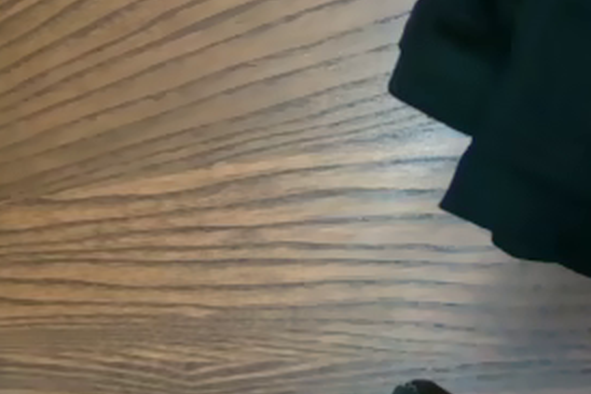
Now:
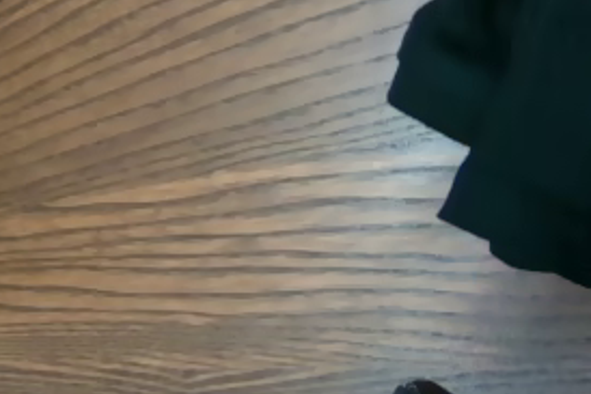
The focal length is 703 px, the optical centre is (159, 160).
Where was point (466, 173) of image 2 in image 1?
[469, 163]
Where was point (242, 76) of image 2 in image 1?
[243, 67]
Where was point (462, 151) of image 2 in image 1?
[464, 141]
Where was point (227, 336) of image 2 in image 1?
[229, 329]
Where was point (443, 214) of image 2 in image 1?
[444, 204]
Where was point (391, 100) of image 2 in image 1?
[392, 90]
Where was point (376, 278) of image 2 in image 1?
[378, 270]
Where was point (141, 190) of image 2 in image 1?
[142, 183]
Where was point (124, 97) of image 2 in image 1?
[124, 90]
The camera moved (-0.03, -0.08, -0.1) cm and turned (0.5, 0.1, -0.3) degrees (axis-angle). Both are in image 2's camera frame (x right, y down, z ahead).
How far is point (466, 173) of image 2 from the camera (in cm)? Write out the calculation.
Same point in image 1: (469, 163)
Lens distortion: small
With the camera's turn undone = (469, 163) rotated by (-0.5, -0.1, 0.3) degrees = (468, 171)
Shift in x = 468 - 466 = 2 px, too small to triangulate
Depth by eye ≈ 18.0 cm
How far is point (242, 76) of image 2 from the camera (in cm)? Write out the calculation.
Same point in image 1: (243, 67)
Lens distortion: small
With the camera's turn undone = (243, 67) rotated by (-0.5, -0.1, 0.3) degrees = (242, 74)
Shift in y = 74 - 76 = -2 px, too small to triangulate
Depth by eye ≈ 24.9 cm
